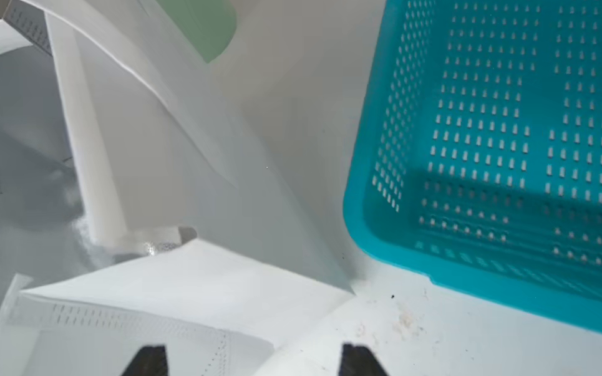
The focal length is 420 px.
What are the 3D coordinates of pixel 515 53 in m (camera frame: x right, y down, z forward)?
(0.200, -0.121, 0.416)

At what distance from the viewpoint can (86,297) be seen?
0.16 m

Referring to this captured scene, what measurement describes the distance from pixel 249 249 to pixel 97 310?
0.225 feet

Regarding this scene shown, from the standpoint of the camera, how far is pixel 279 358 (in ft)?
1.29

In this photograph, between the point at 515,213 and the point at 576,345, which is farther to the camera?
the point at 515,213

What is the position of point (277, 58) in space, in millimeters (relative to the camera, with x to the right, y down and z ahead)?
(-28, -140, 469)

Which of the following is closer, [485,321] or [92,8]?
[92,8]

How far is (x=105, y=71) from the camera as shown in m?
0.15

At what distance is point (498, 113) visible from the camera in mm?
406

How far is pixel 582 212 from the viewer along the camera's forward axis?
37.3 centimetres

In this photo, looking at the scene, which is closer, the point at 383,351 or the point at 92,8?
the point at 92,8

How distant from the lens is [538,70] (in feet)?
1.34

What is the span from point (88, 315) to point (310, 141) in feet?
0.98

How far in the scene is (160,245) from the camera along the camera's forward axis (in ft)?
0.45

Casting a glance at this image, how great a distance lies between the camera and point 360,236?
0.30m

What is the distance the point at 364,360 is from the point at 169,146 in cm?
10.3

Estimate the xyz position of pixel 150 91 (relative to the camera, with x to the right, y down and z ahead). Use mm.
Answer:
(-61, -36, 160)

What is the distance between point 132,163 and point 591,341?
36.1 centimetres

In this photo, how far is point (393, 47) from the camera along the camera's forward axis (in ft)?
1.07

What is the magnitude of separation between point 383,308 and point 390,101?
0.545 feet

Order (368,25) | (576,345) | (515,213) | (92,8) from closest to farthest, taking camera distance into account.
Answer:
(92,8), (576,345), (515,213), (368,25)

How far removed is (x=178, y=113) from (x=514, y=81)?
0.35 m

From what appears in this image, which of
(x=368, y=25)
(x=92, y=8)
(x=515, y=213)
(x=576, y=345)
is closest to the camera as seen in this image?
(x=92, y=8)
